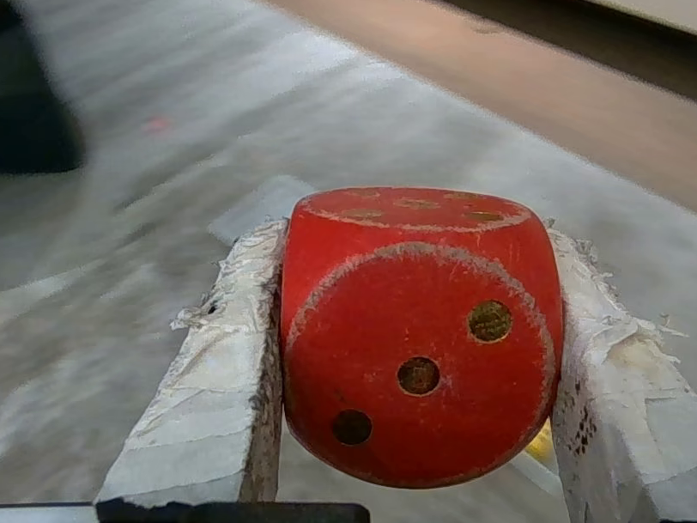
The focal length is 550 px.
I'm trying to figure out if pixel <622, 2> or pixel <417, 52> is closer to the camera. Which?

Pixel <622, 2>.

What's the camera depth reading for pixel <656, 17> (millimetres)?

1172 mm.

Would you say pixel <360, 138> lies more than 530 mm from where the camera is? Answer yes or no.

Yes.

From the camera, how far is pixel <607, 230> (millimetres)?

948 mm.

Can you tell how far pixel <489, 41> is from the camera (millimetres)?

1390 mm.

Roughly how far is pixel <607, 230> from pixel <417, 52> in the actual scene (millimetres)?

700 mm.

